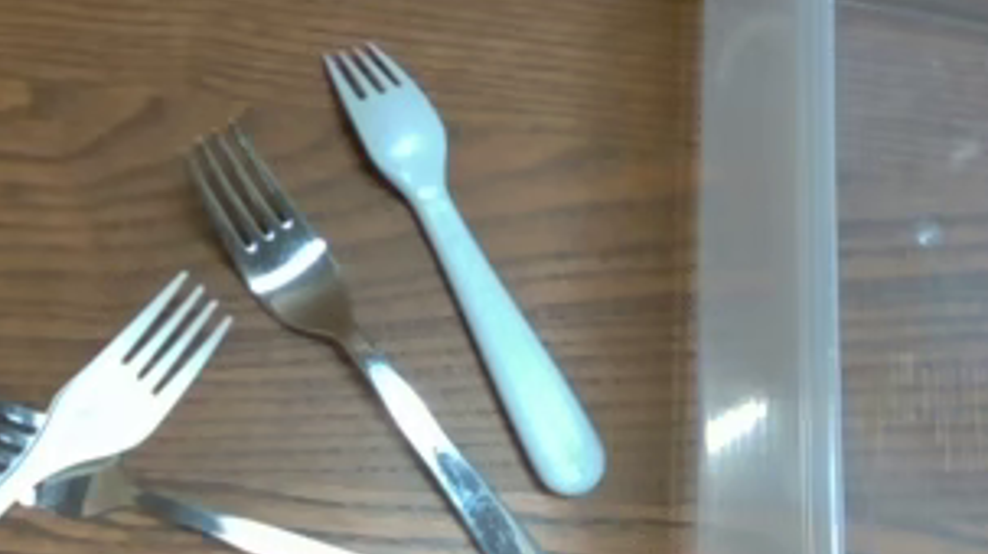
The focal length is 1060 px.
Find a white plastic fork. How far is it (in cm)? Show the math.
Location: (386, 105)
Edge pixels: (359, 51), (588, 486)
Size in pixels = sqrt((588 - 359)**2 + (486 - 51)**2) = 492 px
Actual size ~ 15.6 cm
Distance from the camera = focal length * actual size / size in pixels = 1060 * 15.6 / 492 = 33.6 cm
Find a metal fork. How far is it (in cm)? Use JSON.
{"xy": [275, 249], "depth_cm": 31.5}
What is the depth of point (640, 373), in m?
0.331
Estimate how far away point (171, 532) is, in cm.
29.9
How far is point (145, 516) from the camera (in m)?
0.299
